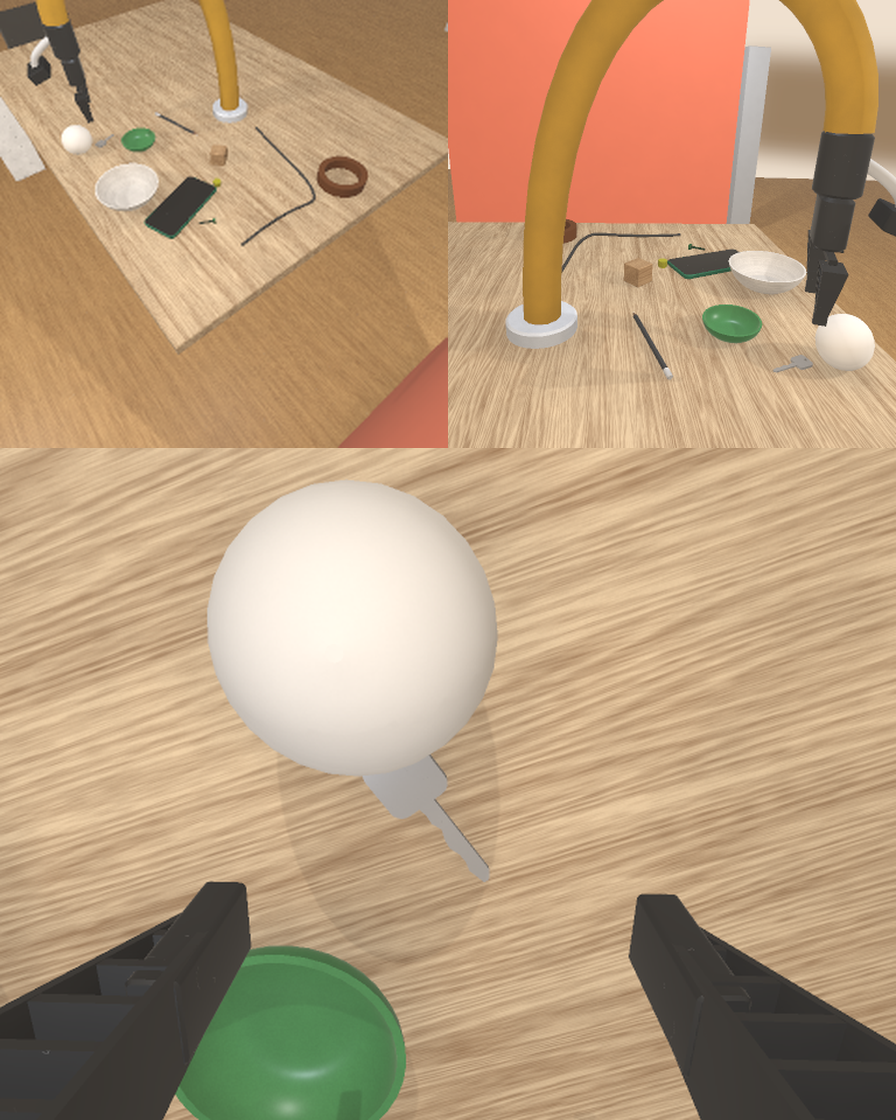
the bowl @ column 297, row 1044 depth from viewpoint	22cm
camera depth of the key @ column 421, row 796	19cm
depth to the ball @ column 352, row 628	11cm
